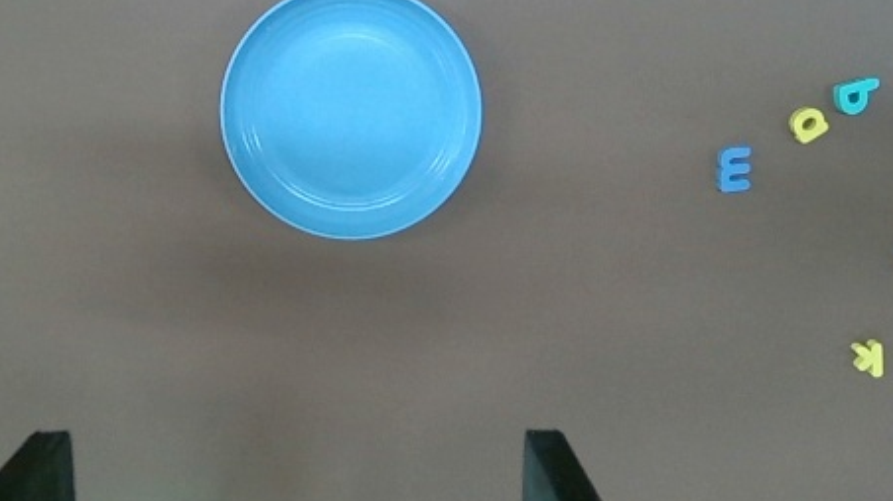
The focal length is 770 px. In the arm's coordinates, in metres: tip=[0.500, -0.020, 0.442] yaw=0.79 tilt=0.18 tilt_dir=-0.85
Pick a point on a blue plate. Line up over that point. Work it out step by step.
Blue plate: pixel (349, 95)
Going straight down, the gripper lands at: (341, 86)
Gap right in the picture ≈ 0.006 m
Gap up in the picture ≈ -0.008 m
Picture right, in the arm's axes = (cos(yaw), sin(yaw)) = (cos(0.79), sin(0.79)) = (0.704, 0.710)
Picture up, in the arm's axes = (-sin(yaw), cos(yaw)) = (-0.710, 0.704)
Move = gap right * picture right + gap up * picture up = 0.006 * (0.704, 0.710) + (-0.008) * (-0.710, 0.704) = (0.010, -0.001) m
New position = tip + move = (0.500, -0.020) + (0.010, -0.001) = (0.510, -0.021) m
Distance to move = sqrt(0.010^2 + (-0.001)^2) = 0.010 m
Lined up to begin with (within 0.02 m)? 0.010 < 0.02, so yes
